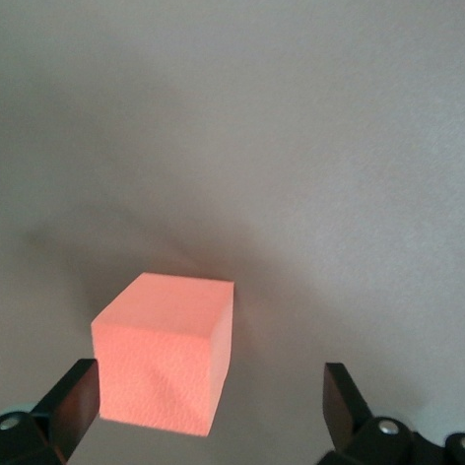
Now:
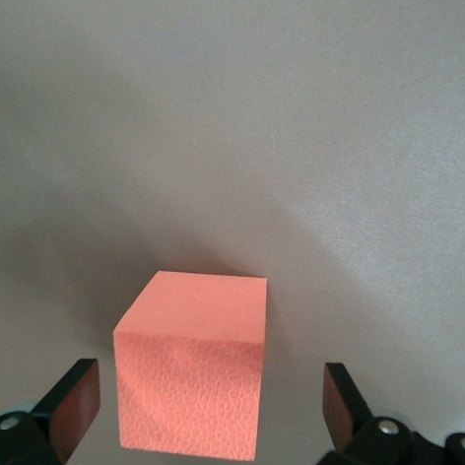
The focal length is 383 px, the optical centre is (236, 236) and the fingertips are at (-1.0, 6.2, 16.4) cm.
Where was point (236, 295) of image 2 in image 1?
[201, 296]
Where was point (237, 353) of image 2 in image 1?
[190, 345]
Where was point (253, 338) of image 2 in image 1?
[205, 333]
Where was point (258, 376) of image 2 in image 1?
[209, 365]
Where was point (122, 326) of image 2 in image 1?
[99, 319]
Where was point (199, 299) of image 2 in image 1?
[169, 299]
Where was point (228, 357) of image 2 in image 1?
[182, 348]
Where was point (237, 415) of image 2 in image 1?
[192, 396]
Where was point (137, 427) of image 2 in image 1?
[112, 401]
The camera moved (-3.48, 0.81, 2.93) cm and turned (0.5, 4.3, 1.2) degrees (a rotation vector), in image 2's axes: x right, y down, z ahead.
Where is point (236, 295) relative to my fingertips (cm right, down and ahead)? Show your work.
In image 1: (201, 296)
Lens distortion: small
Corrected for the turn = (201, 296) rotated by (-0.5, -4.3, -1.2) degrees = (173, 301)
Parallax in x = 173 - 236 = -63 px
Pixels from centre = 173 - 236 = -63 px
Depth = (focal length * move right - pixels from centre * move ahead) / parallax = (383 * (-3.48) - (-63) * 2.93) / (-63) = (-1332.84 - (-184.59)) / (-63) = -1148.25 / (-63) = 18.2 cm
Right of the camera = (x - centre x) * depth / focal length = (236 - 236) * 18.2 / 383 = 0.0 cm
Down from the camera = (y - centre y) * depth / focal length = (295 - 236) * 18.2 / 383 = 2.8 cm
Offset = (right, down, depth) - fingertips = (0.0, 2.8, 18.2) - (-1.0, 6.2, 16.4) = (1.0, -3.4, 1.8) cm
Between the fingers? no
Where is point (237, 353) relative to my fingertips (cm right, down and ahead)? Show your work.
In image 1: (190, 345)
Lens distortion: small
Corrected for the turn = (190, 345) rotated by (-0.5, -4.3, -1.2) degrees = (163, 351)
Parallax in x = 163 - 237 = -74 px
Pixels from centre = 163 - 236 = -73 px
Depth = (focal length * move right - pixels from centre * move ahead) / parallax = (383 * (-3.48) - (-73) * 2.93) / (-74) = (-1332.84 - (-213.89)) / (-74) = -1118.95 / (-74) = 15.1 cm
Right of the camera = (x - centre x) * depth / focal length = (237 - 236) * 15.1 / 383 = 0.0 cm
Down from the camera = (y - centre y) * depth / focal length = (353 - 236) * 15.1 / 383 = 4.6 cm
Offset = (right, down, depth) - fingertips = (0.0, 4.6, 15.1) - (-1.0, 6.2, 16.4) = (1.0, -1.6, -1.3) cm
Between the fingers? maybe
